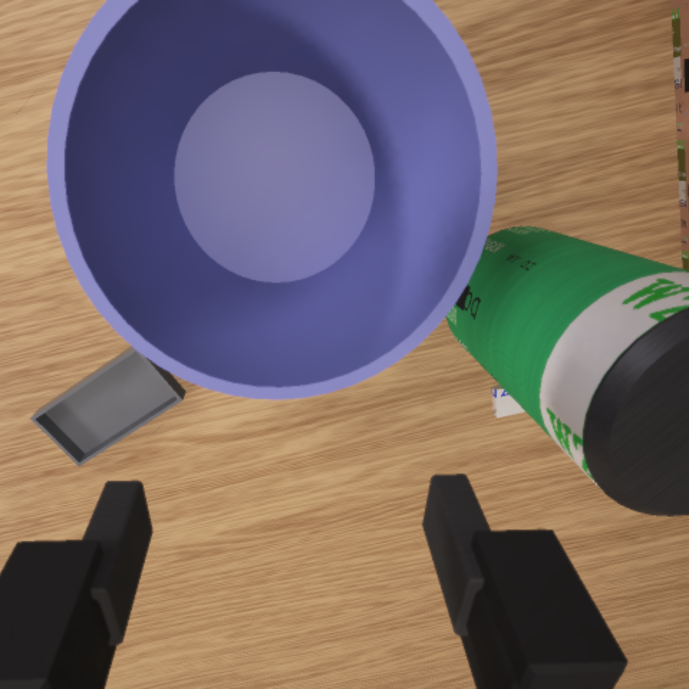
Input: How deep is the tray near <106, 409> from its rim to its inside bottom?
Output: 0.008 m
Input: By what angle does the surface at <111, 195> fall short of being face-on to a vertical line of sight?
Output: 80 degrees
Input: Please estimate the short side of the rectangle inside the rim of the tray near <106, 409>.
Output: 0.031 m
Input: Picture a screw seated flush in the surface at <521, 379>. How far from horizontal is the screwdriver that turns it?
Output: 0 degrees
